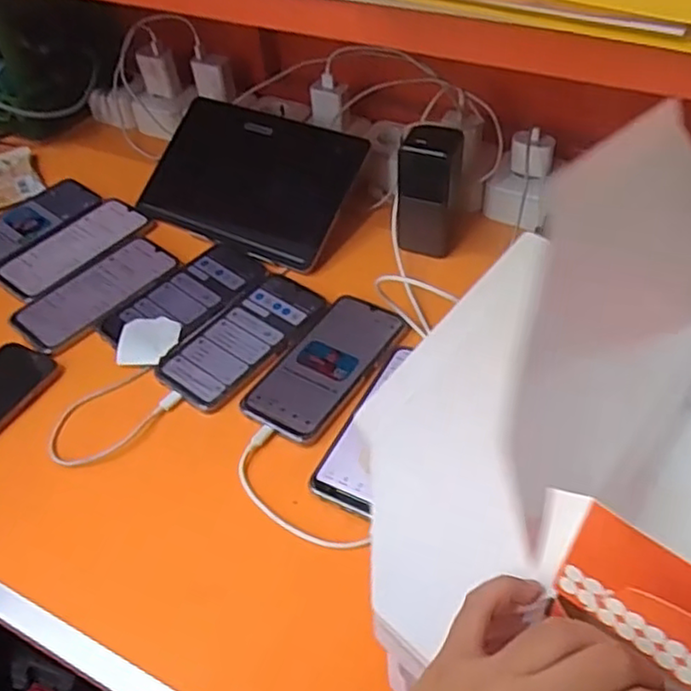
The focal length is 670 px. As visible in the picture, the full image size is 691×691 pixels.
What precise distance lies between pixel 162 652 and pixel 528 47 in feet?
2.045

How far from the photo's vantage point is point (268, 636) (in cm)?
69.8

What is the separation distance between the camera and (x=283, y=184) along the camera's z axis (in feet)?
2.441

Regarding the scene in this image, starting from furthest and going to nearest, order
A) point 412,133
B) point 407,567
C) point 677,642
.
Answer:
point 412,133, point 407,567, point 677,642

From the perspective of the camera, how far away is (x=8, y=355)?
0.640 meters

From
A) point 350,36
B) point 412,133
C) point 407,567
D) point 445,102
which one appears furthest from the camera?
point 445,102

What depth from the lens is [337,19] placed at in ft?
1.630

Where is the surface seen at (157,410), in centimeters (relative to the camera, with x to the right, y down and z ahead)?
(-16.6, 5.7, 59.3)

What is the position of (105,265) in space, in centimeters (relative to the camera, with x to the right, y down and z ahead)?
(-25.9, -8.6, 72.6)

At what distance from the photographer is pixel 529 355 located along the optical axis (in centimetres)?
21.1

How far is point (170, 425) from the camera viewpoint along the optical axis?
60.4cm

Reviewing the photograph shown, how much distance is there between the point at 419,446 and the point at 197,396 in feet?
1.055

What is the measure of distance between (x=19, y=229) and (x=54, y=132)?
206 millimetres

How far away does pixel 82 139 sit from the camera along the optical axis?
2.972ft

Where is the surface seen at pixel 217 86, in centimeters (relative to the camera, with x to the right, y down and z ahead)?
(-15.7, -31.8, 82.6)

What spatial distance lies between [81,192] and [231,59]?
25.1 centimetres

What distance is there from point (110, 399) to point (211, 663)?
0.954 ft

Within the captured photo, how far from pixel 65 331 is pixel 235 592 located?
31.4cm

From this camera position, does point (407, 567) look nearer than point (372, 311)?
Yes

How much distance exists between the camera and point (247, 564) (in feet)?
2.242

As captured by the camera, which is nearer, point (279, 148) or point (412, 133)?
point (412, 133)

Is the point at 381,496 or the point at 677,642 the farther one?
the point at 381,496

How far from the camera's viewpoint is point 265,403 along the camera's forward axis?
58.9 centimetres
